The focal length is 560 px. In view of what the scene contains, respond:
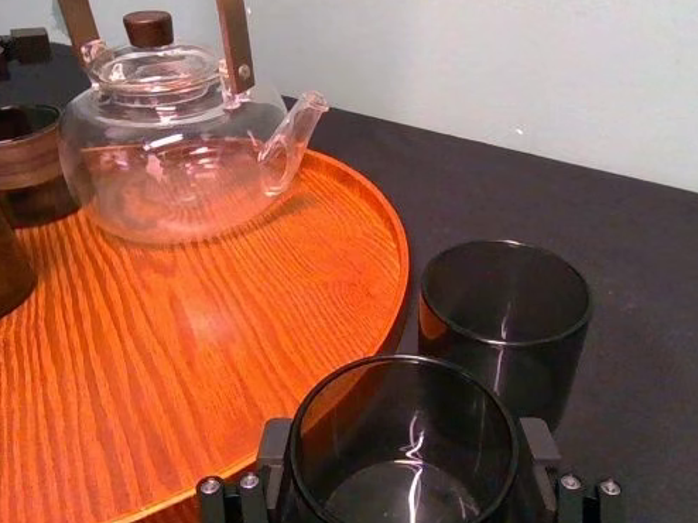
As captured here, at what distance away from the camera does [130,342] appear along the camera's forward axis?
0.936 ft

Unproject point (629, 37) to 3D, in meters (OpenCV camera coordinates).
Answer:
(0.191, -0.153, 0.367)

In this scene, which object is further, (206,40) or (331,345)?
(206,40)

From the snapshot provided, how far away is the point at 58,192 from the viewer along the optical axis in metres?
0.378

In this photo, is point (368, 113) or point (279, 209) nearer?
point (279, 209)

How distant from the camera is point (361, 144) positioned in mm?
476

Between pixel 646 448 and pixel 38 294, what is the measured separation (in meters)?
0.319

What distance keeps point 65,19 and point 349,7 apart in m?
0.235

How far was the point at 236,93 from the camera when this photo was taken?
1.050 ft

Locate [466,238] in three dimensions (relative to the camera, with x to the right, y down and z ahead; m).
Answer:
(0.075, -0.015, 0.350)

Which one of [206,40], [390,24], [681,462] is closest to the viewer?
[681,462]

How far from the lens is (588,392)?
0.243 m

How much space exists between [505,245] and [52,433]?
0.686 ft

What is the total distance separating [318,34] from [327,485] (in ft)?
1.466

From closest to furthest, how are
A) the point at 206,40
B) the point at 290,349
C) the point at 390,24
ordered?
the point at 290,349 → the point at 390,24 → the point at 206,40

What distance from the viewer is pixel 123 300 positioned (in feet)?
1.031

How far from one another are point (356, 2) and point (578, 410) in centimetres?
39.3

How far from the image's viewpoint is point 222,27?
0.301 metres

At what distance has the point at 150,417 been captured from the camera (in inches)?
9.65

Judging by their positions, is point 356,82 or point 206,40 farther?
point 206,40

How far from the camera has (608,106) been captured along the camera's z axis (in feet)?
1.304

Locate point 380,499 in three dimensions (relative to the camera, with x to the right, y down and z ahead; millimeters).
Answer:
(11, 81, 186)

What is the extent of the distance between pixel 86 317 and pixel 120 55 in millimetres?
156
